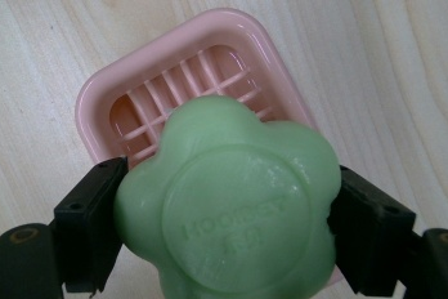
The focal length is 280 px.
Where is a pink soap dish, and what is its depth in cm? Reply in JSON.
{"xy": [214, 57], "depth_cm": 13.0}
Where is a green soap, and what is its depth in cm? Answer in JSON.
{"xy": [223, 202], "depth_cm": 6.8}
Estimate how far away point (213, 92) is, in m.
0.13
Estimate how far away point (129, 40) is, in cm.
13.9
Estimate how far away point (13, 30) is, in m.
0.14
